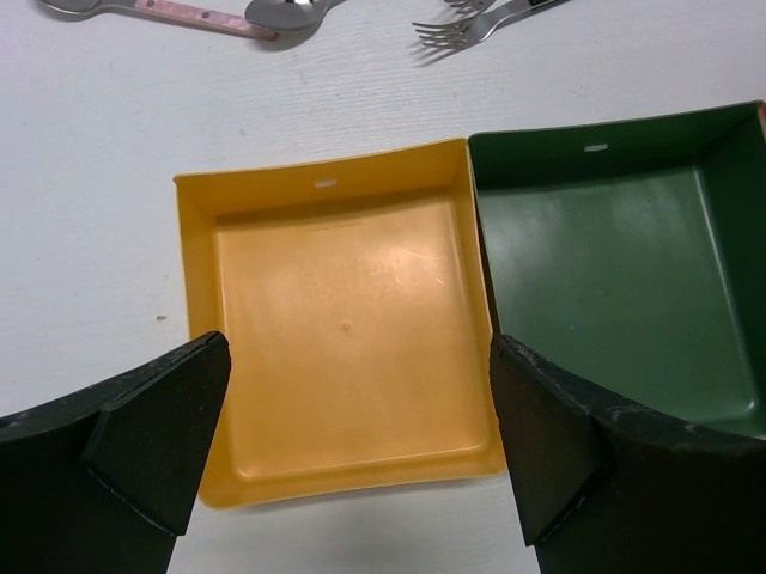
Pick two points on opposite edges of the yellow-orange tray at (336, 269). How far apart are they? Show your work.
True span ≈ 20.4 cm
Edges: (313, 164), (355, 488)
Span in pixels = √((355 - 313)² + (488 - 164)²) = 327 px
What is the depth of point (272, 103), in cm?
36.4
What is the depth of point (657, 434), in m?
0.07
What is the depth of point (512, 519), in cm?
30.6
